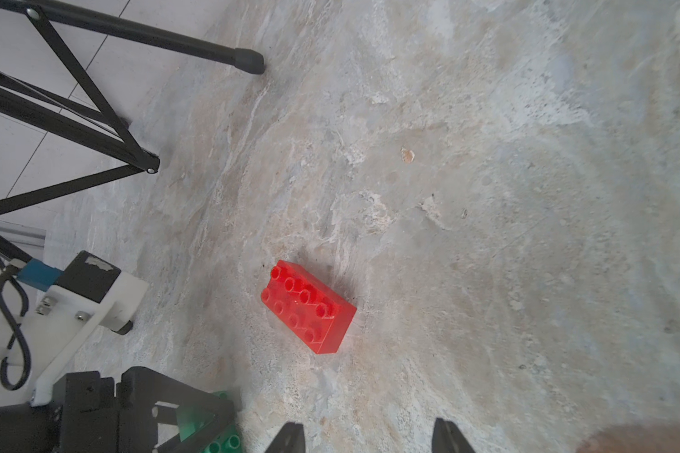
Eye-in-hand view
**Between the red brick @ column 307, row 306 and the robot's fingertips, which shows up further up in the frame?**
the red brick @ column 307, row 306

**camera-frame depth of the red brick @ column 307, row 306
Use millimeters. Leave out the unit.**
193

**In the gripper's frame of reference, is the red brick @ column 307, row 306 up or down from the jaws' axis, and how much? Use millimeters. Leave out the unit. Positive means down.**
24

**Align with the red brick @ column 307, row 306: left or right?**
left

